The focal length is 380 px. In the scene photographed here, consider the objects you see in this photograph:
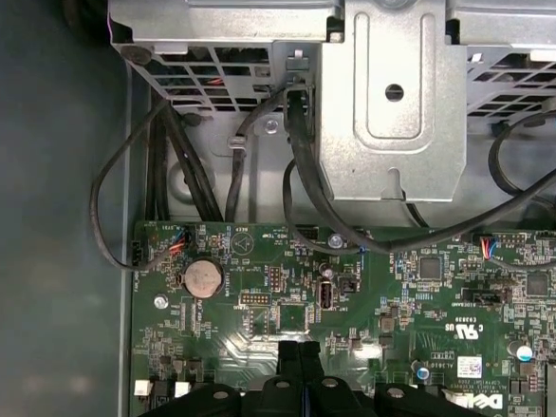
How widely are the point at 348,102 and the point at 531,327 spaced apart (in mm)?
169

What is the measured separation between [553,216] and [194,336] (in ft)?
0.68

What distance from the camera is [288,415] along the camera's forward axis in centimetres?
9.2

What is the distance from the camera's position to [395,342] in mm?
202

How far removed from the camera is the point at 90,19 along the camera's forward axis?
0.14 m

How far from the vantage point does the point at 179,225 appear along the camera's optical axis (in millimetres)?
206

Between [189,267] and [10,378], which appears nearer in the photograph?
[10,378]

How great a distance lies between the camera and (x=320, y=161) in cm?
12.5

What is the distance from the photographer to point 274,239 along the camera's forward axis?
0.20 metres

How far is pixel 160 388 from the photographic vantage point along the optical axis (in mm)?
188

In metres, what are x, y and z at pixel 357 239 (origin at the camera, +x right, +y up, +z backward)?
(0.035, -0.014, -0.166)

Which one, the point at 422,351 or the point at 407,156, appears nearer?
the point at 407,156

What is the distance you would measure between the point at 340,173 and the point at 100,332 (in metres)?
0.14

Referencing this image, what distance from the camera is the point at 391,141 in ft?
0.41

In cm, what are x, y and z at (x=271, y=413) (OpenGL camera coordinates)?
(-0.2, -5.1, -9.3)

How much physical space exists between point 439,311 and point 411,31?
145 millimetres

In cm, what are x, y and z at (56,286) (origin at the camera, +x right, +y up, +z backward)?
(-8.4, -3.0, -14.1)

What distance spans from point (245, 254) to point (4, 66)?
13.2cm

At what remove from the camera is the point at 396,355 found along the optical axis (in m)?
0.20

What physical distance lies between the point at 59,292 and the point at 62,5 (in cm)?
10.8

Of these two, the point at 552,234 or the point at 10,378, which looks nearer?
the point at 10,378
